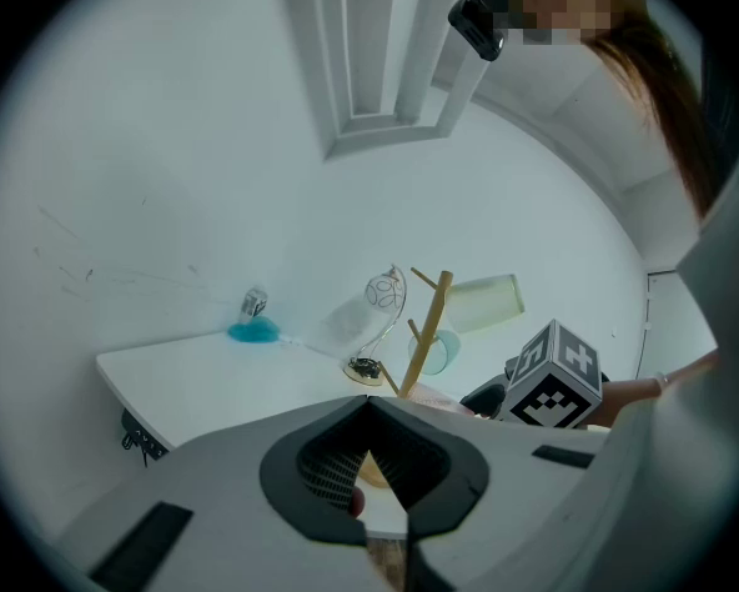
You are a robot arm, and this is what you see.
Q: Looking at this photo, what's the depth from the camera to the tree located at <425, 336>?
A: 28.5cm
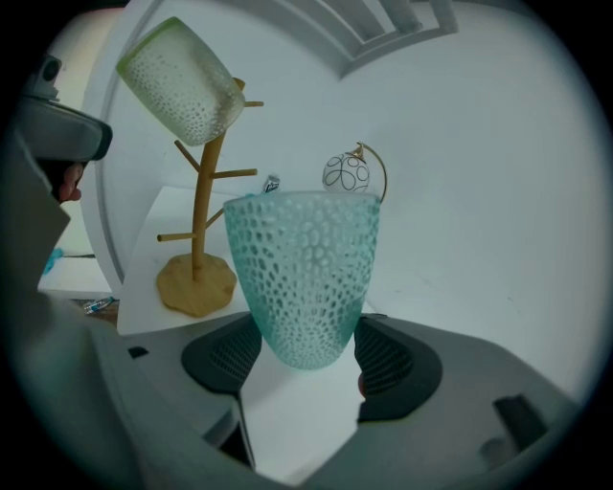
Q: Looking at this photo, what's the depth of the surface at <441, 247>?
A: 30.2cm
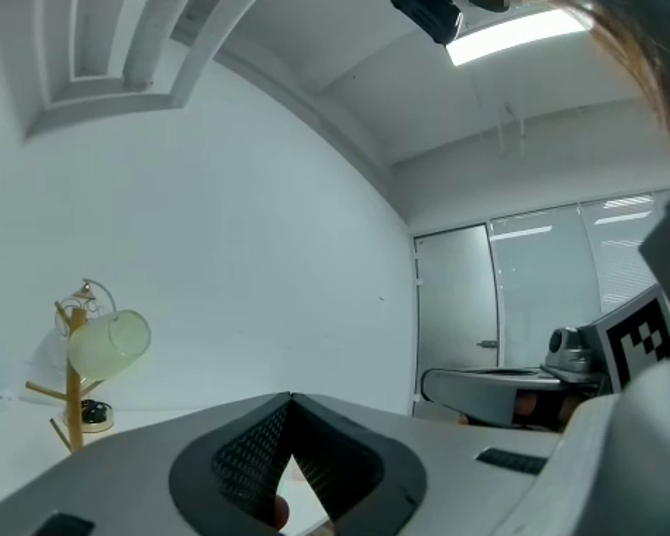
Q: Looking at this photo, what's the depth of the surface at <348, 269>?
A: 147.9cm
